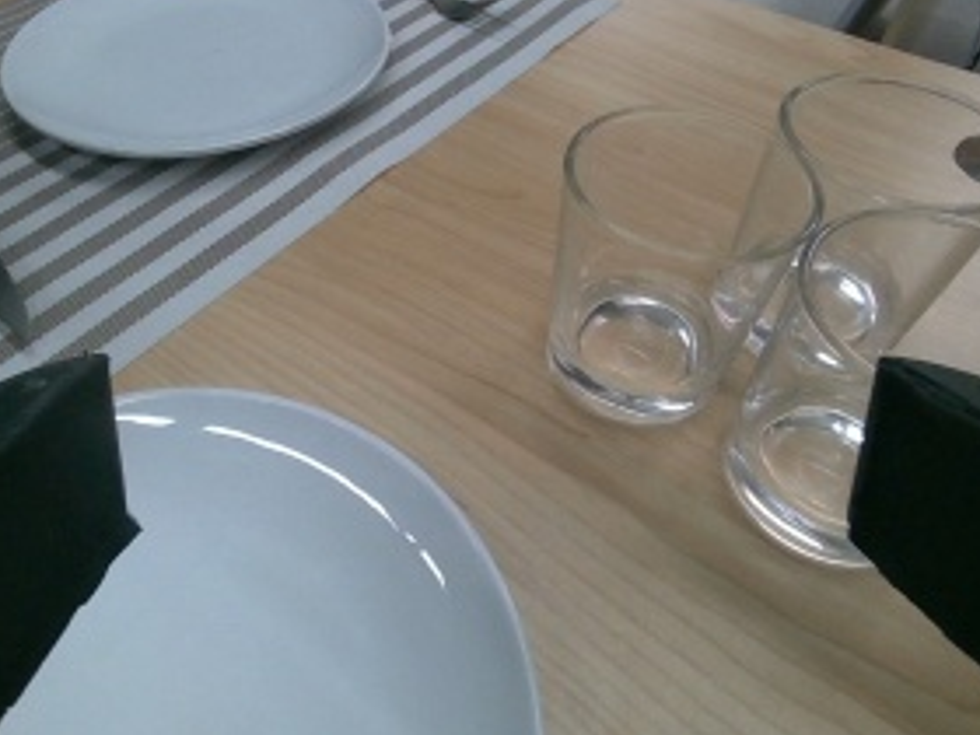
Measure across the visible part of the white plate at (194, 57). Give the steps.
Real size ~ 19.7 cm
Edge pixels: (1, 85), (386, 30)
Size in the image = sqrt((386 - 1)**2 + (85 - 30)**2) = 389 px
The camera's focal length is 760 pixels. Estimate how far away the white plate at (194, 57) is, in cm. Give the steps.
Depth = focal length * real size / size in the image = 760 * 19.7 / 389 = 38.5 cm
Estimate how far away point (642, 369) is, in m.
0.241
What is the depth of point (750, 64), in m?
0.422
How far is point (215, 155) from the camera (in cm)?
36.6
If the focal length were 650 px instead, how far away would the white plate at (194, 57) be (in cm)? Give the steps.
Depth = focal length * real size / size in the image = 650 * 19.7 / 389 = 32.9 cm
